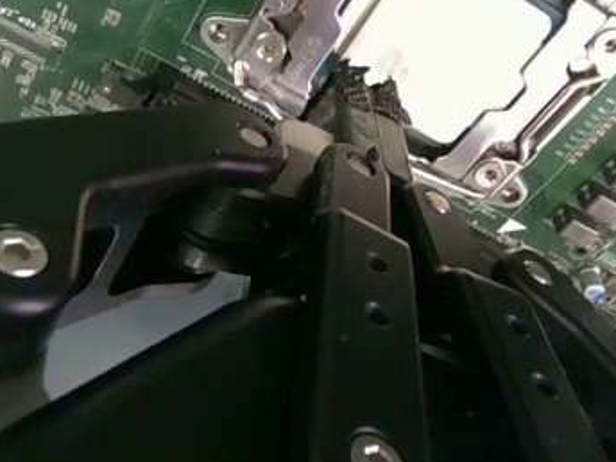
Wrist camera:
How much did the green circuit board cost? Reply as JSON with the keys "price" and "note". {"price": null, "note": "The photo can't show what the board cost."}
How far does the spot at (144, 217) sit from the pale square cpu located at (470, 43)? 10 centimetres
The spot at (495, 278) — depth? 12 centimetres
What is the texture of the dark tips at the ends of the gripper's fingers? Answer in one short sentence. The tips look rough, with a mesh-like, frayed texture.
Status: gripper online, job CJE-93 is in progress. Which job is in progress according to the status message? Job CJE-93
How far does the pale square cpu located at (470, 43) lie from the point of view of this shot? 17 centimetres
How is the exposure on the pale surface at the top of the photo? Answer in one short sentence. It is overexposed, looking almost pure white.
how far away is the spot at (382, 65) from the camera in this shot 17 centimetres
